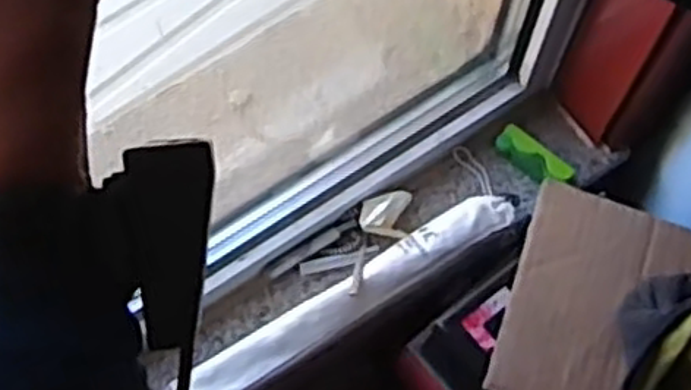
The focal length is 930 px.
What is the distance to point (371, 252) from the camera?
2.849ft

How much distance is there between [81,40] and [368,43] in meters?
0.710

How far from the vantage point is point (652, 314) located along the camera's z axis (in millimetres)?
727

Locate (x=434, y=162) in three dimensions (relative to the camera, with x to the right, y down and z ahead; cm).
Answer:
(8.5, -3.2, 90.5)

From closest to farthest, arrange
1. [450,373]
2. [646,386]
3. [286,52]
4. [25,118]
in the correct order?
[25,118] → [646,386] → [450,373] → [286,52]

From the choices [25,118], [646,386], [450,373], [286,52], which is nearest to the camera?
[25,118]

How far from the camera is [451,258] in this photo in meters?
0.856

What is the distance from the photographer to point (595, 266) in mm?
771

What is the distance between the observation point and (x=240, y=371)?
0.809 meters

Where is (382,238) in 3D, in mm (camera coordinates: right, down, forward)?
(34, 40, 865)

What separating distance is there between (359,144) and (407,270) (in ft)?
0.449

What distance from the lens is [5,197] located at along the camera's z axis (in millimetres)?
287

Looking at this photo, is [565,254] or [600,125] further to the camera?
[600,125]

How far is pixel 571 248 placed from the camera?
2.544 feet

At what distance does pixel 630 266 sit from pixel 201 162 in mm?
536

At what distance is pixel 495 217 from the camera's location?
0.857 m

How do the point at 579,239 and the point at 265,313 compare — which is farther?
the point at 265,313

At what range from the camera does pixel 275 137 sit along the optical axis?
0.896 metres

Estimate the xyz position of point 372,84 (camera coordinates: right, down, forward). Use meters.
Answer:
(0.027, -0.113, 0.953)

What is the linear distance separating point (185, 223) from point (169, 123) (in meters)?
0.649

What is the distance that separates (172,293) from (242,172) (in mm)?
594

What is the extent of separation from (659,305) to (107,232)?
53.1cm
